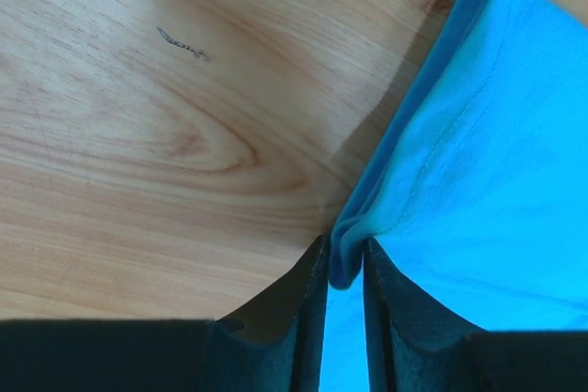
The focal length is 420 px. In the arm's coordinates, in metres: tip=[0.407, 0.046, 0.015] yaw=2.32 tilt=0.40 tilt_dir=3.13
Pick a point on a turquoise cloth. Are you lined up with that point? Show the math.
Turquoise cloth: at (519, 188)
Spot straight below the gripper: (344, 248)
Gap right in the picture ≈ 0.069 m
Gap up in the picture ≈ 0.014 m
Picture right, in the arm's axes = (cos(yaw), sin(yaw)) = (cos(2.32), sin(2.32)) = (-0.681, 0.732)
Picture up, in the arm's axes = (-sin(yaw), cos(yaw)) = (-0.732, -0.681)
Move = gap right × picture right + gap up × picture up = 0.069 × (-0.681, 0.732) + 0.014 × (-0.732, -0.681) = (-0.057, 0.041) m
New position = tip + move = (0.407, 0.046) + (-0.057, 0.041) = (0.350, 0.087) m
Distance to move = √((-0.057)² + 0.041²) = 0.070 m
Lined up (within 0.02 m)? 0.070 ≥ 0.02, so no
